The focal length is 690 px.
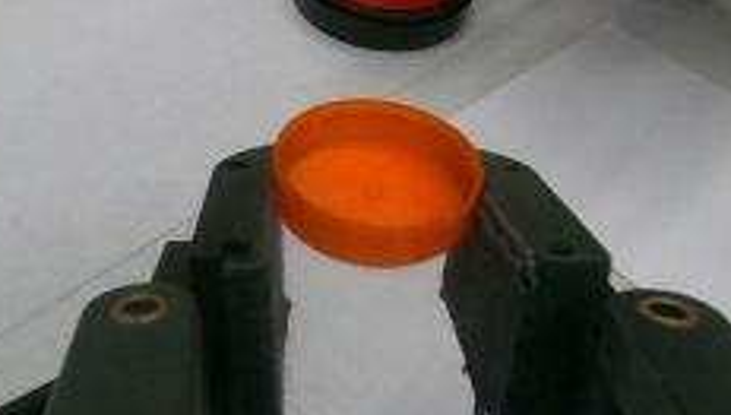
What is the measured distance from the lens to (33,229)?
18.1cm

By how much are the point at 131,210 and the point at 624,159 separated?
159mm

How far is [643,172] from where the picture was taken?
233 millimetres

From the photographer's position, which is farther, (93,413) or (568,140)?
(568,140)

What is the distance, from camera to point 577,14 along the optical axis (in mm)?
290

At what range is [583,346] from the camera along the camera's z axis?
0.086 metres

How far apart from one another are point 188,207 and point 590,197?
124 millimetres

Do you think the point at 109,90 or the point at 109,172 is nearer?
the point at 109,172

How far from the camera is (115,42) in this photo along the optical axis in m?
0.237

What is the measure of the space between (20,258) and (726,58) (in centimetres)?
26.7

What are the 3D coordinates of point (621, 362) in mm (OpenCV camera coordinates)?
(28, 17, 75)

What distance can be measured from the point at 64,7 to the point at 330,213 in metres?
0.192

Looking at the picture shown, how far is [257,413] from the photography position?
8.6cm

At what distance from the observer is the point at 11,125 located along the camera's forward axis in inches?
8.06

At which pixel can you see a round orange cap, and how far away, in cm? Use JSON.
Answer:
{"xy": [378, 182], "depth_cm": 11.2}

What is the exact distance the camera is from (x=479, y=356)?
0.099 metres

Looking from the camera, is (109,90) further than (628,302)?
Yes

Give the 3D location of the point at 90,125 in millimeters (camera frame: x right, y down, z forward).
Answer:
(-85, -25, 210)
